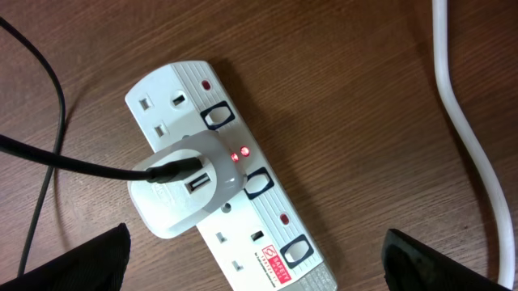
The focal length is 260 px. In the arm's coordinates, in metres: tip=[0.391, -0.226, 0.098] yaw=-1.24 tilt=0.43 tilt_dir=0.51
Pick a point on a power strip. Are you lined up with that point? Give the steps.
Power strip: pixel (254, 233)
Going straight down, the gripper lands at: (267, 195)
Error right in the image ≈ -0.009 m
Error up in the image ≈ -0.026 m
Image right, in the arm's axes = (cos(yaw), sin(yaw)) = (cos(-1.24), sin(-1.24)) = (0.325, -0.946)
Image up, in the arm's axes = (-sin(yaw), cos(yaw)) = (0.946, 0.325)
Move = error right × image right + error up × image up = -0.009 × (0.325, -0.946) + (-0.026) × (0.946, 0.325) = (-0.028, 0.000) m
Target = tip + move = (0.391, -0.226) + (-0.028, 0.000) = (0.363, -0.226) m
Distance to move = √((-0.028)² + 0.000²) = 0.028 m
Lined up (within 0.02 m)? 0.028 ≥ 0.02, so no
